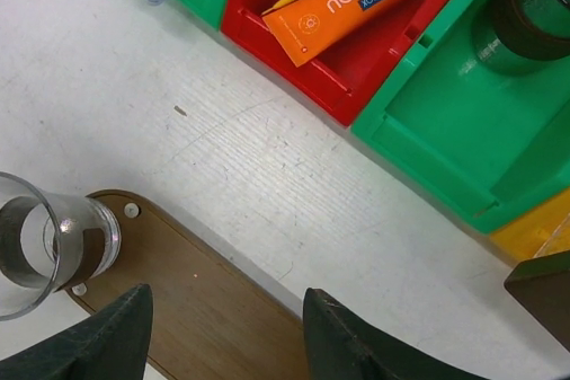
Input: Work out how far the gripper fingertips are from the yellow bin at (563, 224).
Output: 23.7cm
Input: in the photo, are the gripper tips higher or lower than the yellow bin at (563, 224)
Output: Lower
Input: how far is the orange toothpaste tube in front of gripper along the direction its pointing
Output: 22.6cm
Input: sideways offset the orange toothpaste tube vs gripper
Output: Right: 5.9cm
